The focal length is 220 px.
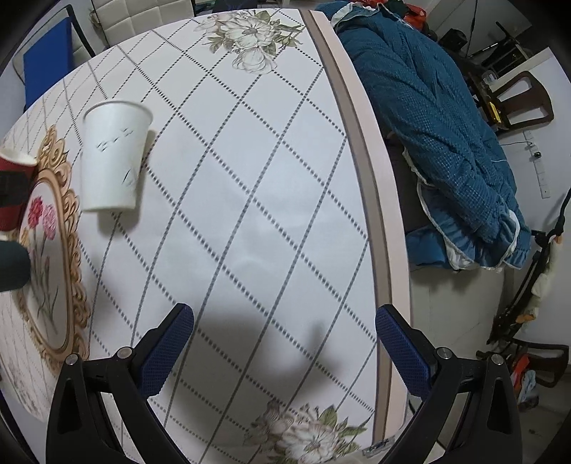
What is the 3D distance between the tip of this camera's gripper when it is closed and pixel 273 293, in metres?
0.06

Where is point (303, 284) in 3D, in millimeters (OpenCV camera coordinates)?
(18, 37, 191)

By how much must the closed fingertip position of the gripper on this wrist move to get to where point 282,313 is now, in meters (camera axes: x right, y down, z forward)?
(-0.002, 0.026, 0.058)

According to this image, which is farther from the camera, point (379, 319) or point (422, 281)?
point (422, 281)

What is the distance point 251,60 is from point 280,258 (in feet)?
0.76

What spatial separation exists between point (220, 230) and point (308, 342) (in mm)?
129

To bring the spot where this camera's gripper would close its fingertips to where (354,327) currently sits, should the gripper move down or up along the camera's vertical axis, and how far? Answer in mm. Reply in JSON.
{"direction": "down", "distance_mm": 47}

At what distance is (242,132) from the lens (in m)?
0.19

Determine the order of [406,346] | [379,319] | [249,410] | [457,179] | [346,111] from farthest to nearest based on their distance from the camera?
[457,179] > [346,111] > [249,410] > [379,319] > [406,346]

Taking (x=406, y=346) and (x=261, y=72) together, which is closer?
(x=406, y=346)

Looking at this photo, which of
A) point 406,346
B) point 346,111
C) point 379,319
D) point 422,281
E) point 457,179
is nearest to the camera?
point 406,346

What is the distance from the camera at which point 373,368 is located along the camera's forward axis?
19.8cm

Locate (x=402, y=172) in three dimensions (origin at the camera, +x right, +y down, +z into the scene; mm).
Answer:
(631, -368, 1006)

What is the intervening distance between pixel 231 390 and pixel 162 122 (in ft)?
0.92

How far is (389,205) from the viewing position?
0.20 m

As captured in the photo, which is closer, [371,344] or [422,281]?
[371,344]

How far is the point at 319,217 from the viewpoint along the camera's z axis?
19.5 cm

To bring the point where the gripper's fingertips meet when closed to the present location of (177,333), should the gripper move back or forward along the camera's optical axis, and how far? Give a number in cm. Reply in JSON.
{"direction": "back", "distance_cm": 4.0}

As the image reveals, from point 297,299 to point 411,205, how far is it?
103.1cm

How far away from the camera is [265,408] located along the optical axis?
0.594ft

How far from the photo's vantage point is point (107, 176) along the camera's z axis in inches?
4.83

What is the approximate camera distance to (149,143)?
17.6cm

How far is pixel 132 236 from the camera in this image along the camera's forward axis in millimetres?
171

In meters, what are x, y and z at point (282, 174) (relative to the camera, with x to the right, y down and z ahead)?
(-0.001, -0.061, 0.192)

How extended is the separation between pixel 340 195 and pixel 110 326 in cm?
26.9

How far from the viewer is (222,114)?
0.612ft

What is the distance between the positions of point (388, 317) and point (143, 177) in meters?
0.23
